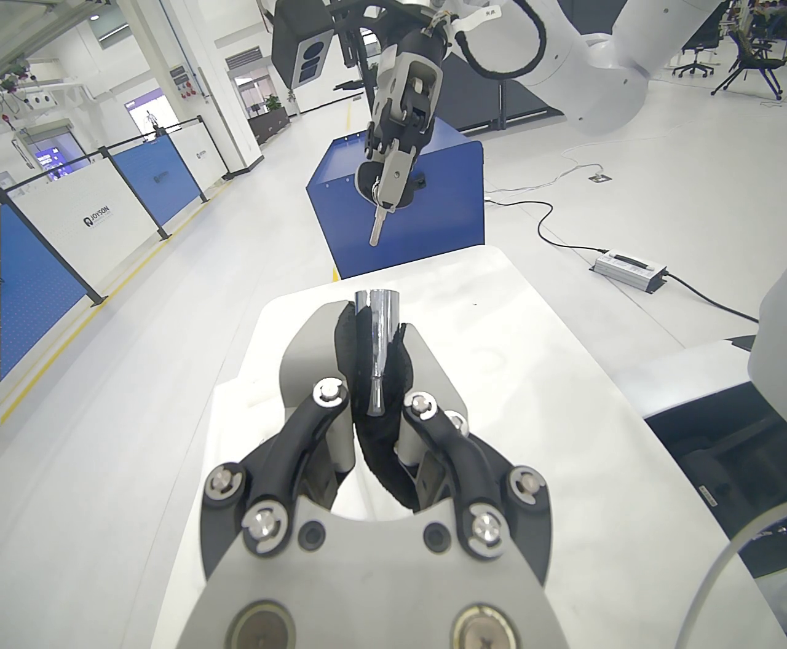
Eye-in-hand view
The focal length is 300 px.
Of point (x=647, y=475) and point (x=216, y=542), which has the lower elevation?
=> Point (x=647, y=475) is lower.
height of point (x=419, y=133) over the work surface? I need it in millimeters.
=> It's 323 millimetres up.
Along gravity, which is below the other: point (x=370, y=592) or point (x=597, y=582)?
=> Point (x=597, y=582) is lower.
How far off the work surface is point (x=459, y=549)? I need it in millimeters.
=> It's 292 millimetres up.
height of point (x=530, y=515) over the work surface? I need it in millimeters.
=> Its height is 284 millimetres.
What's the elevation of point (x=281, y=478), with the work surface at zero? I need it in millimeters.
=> It's 304 millimetres up.
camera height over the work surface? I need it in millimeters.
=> It's 366 millimetres up.
